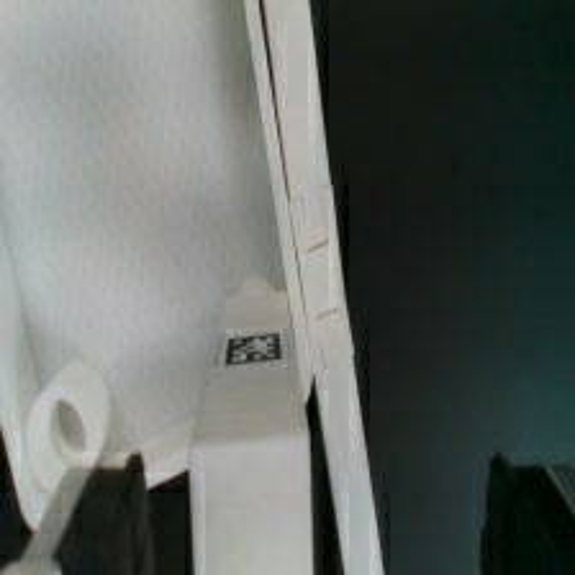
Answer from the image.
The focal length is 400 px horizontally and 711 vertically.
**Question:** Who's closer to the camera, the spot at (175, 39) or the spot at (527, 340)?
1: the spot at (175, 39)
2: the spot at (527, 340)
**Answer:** 1

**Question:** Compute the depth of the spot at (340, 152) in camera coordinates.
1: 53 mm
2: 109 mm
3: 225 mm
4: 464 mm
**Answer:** 3

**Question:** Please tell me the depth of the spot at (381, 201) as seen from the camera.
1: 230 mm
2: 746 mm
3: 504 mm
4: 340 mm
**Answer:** 1

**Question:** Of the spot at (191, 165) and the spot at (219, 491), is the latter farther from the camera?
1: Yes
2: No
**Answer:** 2

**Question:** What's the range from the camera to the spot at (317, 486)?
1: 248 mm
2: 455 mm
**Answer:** 1

